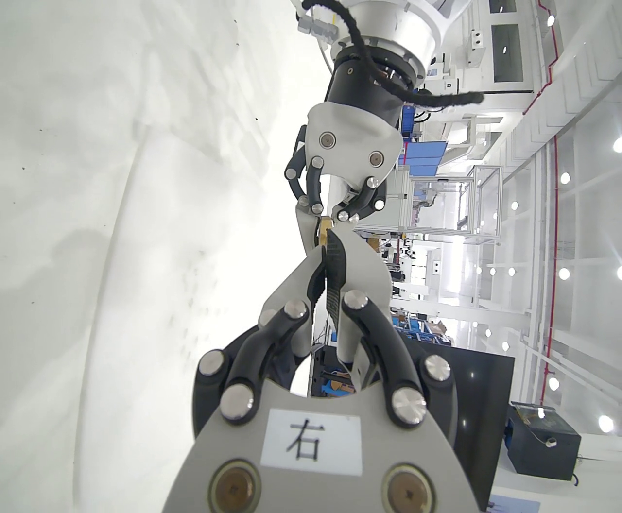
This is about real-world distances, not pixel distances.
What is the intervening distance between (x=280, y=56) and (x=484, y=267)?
8.221 metres

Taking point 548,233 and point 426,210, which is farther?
point 548,233

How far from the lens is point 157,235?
0.183 meters

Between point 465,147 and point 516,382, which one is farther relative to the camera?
point 465,147

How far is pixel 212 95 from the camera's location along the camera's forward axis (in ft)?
0.711

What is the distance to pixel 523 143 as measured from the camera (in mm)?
6400

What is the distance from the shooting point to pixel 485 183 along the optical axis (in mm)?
2768

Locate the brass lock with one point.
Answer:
[322, 229]

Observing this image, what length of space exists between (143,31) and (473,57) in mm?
8636

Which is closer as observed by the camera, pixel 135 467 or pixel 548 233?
pixel 135 467

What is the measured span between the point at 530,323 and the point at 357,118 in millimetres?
8054

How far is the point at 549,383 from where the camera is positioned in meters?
4.823

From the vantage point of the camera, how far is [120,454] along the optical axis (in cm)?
16.1

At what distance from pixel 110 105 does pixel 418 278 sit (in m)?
7.093

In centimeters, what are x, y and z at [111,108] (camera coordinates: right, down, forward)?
(-13.5, -9.4, 14.4)

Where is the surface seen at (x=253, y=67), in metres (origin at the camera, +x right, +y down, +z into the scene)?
(-0.068, -0.213, 0.265)

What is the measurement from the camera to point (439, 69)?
9.873 ft

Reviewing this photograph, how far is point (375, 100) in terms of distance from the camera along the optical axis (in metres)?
0.170
